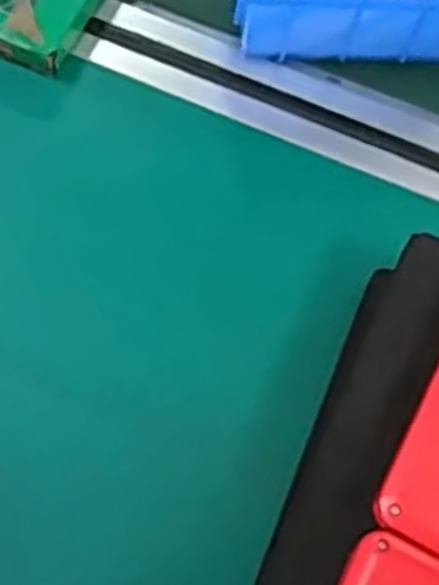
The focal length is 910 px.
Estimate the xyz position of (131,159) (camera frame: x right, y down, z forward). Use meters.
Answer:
(-0.041, -0.062, 0.417)

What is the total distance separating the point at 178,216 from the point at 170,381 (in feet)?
0.244

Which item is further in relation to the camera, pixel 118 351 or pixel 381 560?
pixel 118 351

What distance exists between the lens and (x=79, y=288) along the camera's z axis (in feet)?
1.344

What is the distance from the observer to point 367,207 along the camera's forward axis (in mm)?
414

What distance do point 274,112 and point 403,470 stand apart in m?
0.187

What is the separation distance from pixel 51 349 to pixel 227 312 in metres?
0.080

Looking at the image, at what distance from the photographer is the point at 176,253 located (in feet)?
1.336

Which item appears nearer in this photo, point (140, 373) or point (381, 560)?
point (381, 560)

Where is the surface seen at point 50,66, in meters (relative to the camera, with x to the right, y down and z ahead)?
(-0.080, -0.106, 0.418)

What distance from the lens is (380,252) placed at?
40.4 cm

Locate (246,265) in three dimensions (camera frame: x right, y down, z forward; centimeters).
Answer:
(1.2, -1.2, 40.3)

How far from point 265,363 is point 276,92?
0.136 m

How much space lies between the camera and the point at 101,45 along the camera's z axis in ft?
1.444

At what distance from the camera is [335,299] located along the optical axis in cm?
39.7

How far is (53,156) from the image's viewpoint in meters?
0.419

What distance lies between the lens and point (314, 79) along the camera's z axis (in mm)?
446

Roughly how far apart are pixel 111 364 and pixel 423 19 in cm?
21.0

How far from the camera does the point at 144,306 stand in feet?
1.329

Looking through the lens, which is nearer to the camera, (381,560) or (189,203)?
(381,560)

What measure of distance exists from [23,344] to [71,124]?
105 mm
